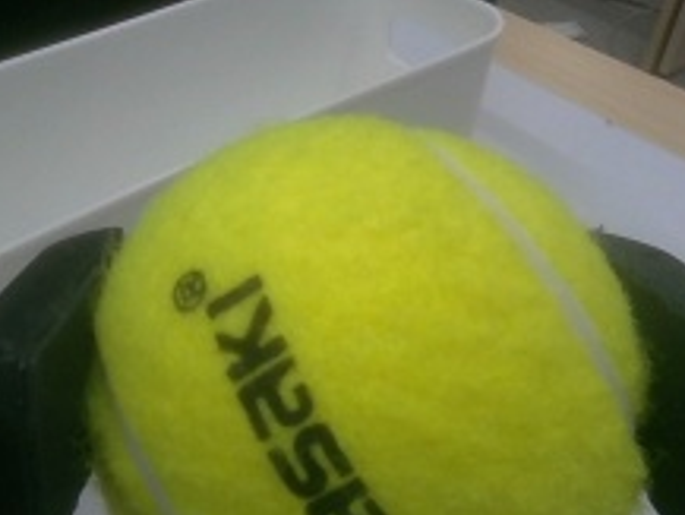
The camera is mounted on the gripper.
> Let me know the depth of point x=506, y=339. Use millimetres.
About 64 millimetres.
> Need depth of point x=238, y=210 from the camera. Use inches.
The depth is 2.6 inches.
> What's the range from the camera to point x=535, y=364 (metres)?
About 0.065 metres from the camera.
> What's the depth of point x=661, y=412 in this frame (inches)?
Roughly 3.3 inches from the viewpoint.
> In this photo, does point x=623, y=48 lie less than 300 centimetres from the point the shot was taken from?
yes
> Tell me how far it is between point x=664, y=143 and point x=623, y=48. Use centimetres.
I'd say 154.7 centimetres.
